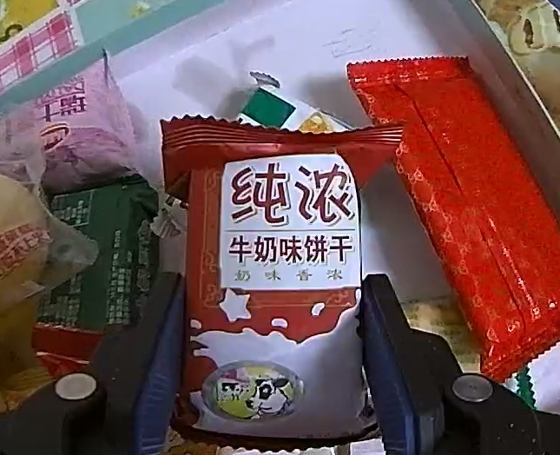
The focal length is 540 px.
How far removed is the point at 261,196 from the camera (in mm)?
118

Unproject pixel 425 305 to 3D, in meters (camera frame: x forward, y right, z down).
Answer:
(0.170, 0.048, 0.026)

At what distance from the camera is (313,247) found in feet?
0.375

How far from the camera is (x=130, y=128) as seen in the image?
22.3 cm

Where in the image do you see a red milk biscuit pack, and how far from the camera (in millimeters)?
(279,271), 112 millimeters

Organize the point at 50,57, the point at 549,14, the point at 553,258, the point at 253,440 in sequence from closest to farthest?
the point at 253,440 → the point at 553,258 → the point at 549,14 → the point at 50,57

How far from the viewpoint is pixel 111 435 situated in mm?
74

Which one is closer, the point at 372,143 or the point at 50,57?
the point at 372,143

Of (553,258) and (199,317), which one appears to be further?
(553,258)

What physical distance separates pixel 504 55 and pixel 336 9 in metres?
0.085

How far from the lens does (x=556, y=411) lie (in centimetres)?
16.9

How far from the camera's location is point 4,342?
0.595 ft

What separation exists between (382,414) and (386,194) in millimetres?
121

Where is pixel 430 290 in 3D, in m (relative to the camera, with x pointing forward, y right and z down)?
(0.189, 0.054, 0.024)

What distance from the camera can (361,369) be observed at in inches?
4.28

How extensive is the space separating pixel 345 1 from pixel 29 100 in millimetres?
160

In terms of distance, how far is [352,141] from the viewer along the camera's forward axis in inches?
4.81

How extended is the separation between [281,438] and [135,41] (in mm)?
192
